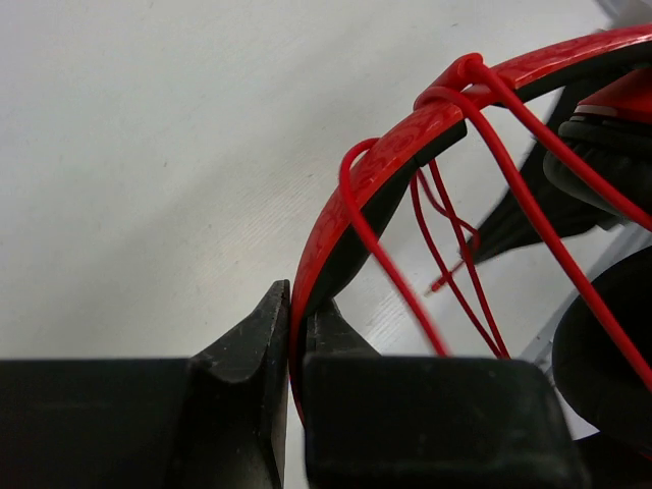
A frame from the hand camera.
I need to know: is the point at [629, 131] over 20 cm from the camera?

no

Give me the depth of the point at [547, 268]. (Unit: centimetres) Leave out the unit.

41.8

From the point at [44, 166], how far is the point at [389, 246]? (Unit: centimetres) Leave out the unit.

30.0

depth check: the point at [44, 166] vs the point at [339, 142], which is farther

point at [339, 142]

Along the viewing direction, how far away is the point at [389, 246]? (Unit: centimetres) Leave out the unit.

37.9

